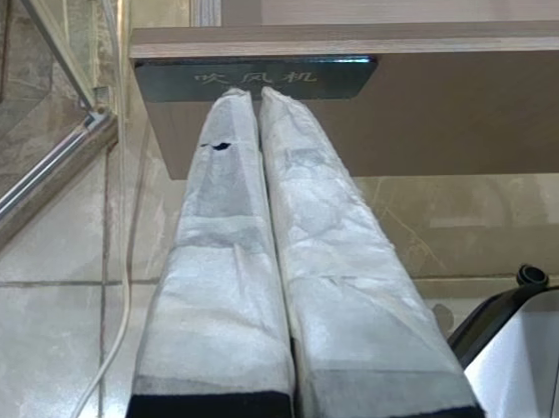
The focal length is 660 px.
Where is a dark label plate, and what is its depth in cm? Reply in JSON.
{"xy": [311, 78], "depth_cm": 28.5}
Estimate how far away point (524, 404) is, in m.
0.404
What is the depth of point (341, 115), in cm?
32.9
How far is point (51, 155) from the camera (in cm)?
63.5
